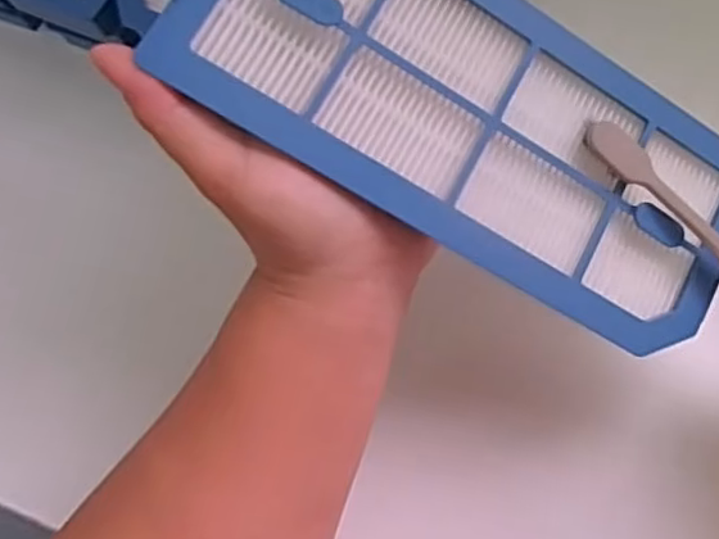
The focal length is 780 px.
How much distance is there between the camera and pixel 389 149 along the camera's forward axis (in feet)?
0.824

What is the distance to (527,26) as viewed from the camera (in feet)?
0.831

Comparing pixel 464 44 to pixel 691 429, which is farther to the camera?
pixel 691 429

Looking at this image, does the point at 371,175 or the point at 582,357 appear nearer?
the point at 371,175

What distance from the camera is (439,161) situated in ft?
0.832

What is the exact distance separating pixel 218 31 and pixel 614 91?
0.444 ft

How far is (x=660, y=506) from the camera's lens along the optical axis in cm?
32.0

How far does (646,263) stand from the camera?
0.888ft

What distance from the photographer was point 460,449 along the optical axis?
0.340m

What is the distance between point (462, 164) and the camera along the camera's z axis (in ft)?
0.833

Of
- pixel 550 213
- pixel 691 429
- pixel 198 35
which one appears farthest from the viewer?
pixel 691 429

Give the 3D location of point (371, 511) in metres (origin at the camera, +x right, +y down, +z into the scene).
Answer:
(0.008, 0.097, 0.339)

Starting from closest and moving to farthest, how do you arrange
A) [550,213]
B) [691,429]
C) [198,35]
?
[198,35]
[550,213]
[691,429]

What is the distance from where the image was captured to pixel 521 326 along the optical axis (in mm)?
341

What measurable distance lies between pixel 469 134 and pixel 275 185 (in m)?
0.066

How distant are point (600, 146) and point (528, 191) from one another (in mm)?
30

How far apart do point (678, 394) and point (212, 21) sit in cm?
23.7

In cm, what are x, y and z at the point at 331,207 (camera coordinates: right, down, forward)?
(-0.8, -2.0, 24.8)

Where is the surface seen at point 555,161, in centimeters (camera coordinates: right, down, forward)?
(6.8, -3.7, 26.0)

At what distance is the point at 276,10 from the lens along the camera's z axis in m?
0.246

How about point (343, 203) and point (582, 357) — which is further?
point (582, 357)

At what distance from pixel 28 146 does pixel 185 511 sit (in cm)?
36.2

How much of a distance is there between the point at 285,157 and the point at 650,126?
12.9 cm
